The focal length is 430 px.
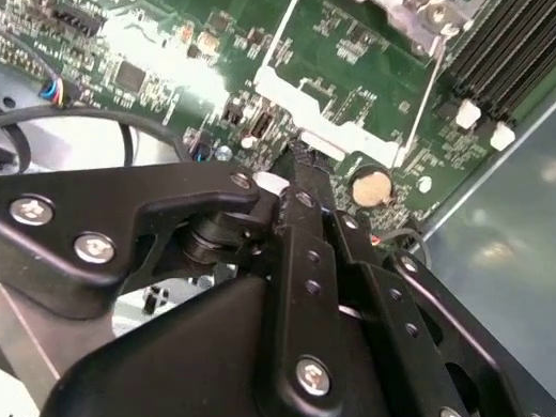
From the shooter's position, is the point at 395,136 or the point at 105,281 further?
the point at 395,136

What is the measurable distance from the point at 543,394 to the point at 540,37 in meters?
0.144

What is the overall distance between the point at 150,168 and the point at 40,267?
0.040 meters

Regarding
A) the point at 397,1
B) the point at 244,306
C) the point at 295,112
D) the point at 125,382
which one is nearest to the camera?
the point at 125,382

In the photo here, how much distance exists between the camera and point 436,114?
0.192 meters

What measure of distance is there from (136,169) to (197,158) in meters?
0.107

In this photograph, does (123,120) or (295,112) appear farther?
(123,120)

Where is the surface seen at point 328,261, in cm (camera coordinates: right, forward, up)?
(1.1, 9.6, -1.2)

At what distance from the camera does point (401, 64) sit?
0.180 m

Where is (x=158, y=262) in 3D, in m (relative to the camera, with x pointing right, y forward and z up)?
(-0.029, 0.103, -0.013)

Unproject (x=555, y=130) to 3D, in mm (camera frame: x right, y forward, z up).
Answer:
(118, 179, 33)

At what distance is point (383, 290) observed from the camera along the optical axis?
3.75 inches

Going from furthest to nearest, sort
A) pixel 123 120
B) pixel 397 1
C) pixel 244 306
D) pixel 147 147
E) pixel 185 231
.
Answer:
pixel 147 147, pixel 123 120, pixel 397 1, pixel 185 231, pixel 244 306

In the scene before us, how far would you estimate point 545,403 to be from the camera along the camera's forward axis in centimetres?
9.0

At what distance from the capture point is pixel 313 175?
0.496 feet

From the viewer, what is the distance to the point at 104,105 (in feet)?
0.621

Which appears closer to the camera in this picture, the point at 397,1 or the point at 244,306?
the point at 244,306

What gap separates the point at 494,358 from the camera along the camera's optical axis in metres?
0.097

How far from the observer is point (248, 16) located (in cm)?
16.9

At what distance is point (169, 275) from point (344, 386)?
5.5cm

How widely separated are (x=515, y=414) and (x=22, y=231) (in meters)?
0.097

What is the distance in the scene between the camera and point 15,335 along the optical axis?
6.5 centimetres

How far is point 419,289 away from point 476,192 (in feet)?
0.369
